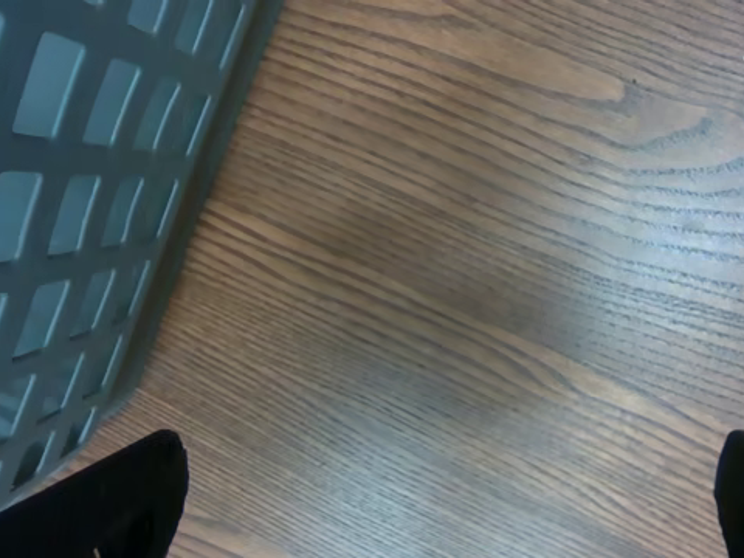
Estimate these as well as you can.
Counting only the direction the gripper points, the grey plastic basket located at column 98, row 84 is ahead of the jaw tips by 83mm.
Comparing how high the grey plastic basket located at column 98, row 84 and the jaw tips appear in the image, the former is higher.
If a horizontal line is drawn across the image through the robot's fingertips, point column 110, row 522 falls below it.
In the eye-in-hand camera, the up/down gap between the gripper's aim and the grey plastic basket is 60mm up.
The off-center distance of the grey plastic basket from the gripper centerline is 99mm left.
